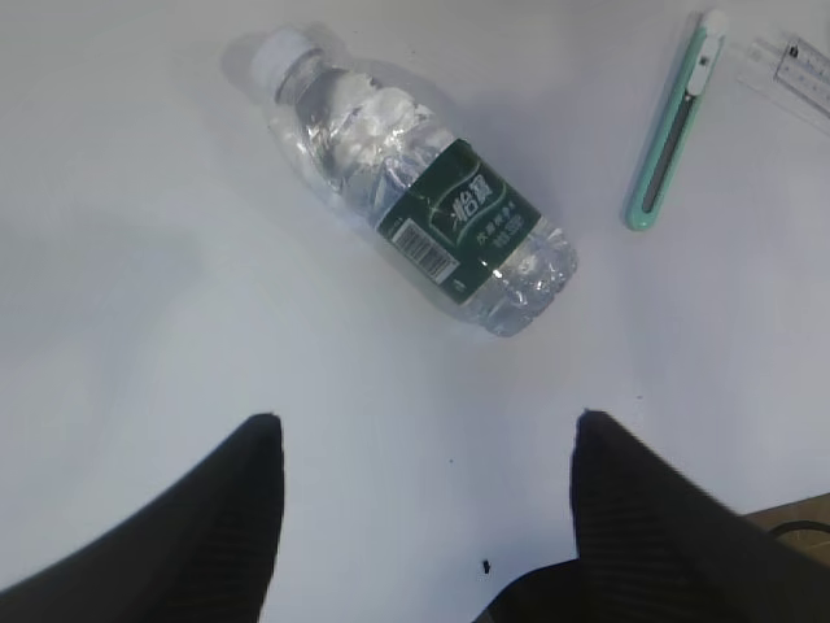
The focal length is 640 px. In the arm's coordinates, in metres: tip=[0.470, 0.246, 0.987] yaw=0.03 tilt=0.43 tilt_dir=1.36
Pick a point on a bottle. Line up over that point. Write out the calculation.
Bottle: pixel (379, 148)
Where the gripper would land: (377, 371)
Offset right in the picture ≈ -0.003 m
Offset up in the picture ≈ 0.103 m
Picture right, in the arm's axes = (cos(yaw), sin(yaw)) = (cos(0.03), sin(0.03)) = (1.000, 0.030)
Picture up, in the arm's axes = (-sin(yaw), cos(yaw)) = (-0.030, 1.000)
Move = offset right × picture right + offset up × picture up = -0.003 × (1.000, 0.030) + 0.103 × (-0.030, 1.000) = (-0.006, 0.103) m
New position = tip + move = (0.470, 0.246) + (-0.006, 0.103) = (0.464, 0.349) m
Distance to move = √((-0.006)² + 0.103²) = 0.103 m
Already lined up (within 0.02 m)? 0.103 ≥ 0.02, so no
